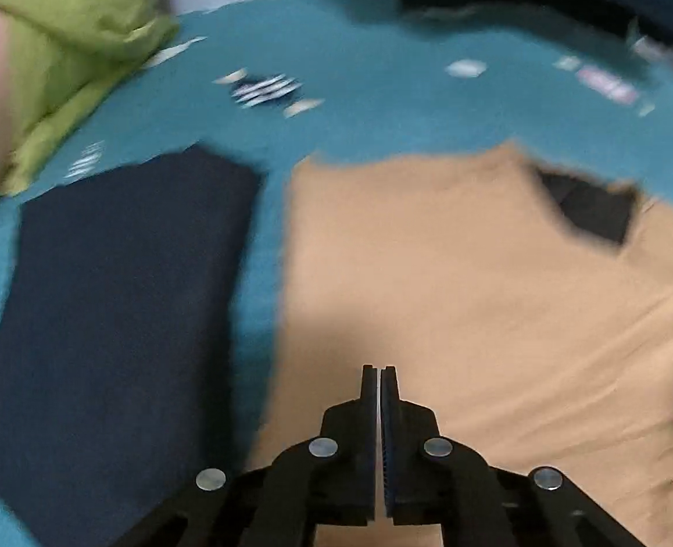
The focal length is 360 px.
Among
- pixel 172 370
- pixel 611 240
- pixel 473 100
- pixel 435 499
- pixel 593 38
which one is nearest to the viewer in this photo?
pixel 435 499

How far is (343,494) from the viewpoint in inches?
2.53

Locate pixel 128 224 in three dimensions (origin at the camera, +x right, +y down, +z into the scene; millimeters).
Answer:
(-136, -32, 202)

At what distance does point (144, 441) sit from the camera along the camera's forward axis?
0.440ft

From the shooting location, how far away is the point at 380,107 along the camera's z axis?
1.083 ft

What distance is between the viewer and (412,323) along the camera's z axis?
0.575 ft

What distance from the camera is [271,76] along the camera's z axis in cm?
38.4

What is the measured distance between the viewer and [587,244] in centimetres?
20.4

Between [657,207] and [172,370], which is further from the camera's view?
[657,207]

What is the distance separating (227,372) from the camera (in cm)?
19.3

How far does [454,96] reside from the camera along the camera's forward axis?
339mm

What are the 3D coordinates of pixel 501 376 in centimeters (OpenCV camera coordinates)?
(8.2, 5.2, 16.0)

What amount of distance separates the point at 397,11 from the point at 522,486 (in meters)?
0.686

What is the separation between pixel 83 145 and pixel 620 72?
2.802 ft

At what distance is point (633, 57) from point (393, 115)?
656 millimetres

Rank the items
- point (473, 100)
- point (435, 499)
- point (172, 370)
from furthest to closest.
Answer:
1. point (473, 100)
2. point (172, 370)
3. point (435, 499)

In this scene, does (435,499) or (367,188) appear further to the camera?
(367,188)

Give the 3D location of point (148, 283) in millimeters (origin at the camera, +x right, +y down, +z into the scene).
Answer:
(-104, 5, 178)

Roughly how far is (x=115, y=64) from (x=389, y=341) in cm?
62.3

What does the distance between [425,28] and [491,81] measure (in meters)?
0.188

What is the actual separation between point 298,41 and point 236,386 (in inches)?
18.64

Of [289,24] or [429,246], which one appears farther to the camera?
[289,24]

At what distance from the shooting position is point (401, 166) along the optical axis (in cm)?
24.9
